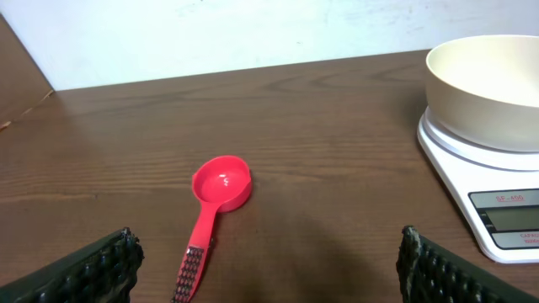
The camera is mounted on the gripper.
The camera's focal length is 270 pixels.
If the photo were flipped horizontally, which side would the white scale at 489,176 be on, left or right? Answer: left
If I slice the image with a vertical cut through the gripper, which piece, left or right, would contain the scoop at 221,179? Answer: left
